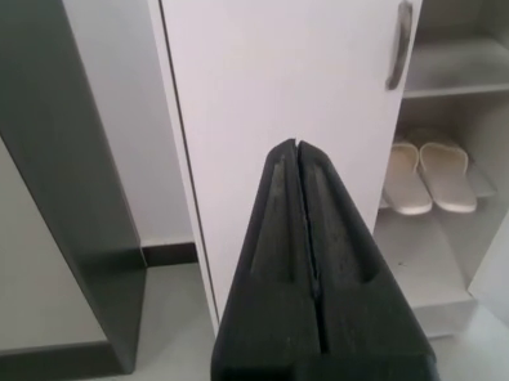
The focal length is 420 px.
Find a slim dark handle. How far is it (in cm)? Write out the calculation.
Location: (406, 7)
Edges: (394, 89), (408, 0)
Apparent span = sqrt((408 - 394)^2 + (89 - 0)^2) = 90 px
Real span: about 8.8 cm
Depth = focal length * real span / apparent span = 420 * 8.8 / 90 = 41.1 cm
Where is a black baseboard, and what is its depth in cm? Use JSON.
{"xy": [163, 255], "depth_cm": 95.5}
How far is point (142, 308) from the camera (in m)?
0.896
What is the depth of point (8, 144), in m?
0.442
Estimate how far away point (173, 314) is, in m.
0.884
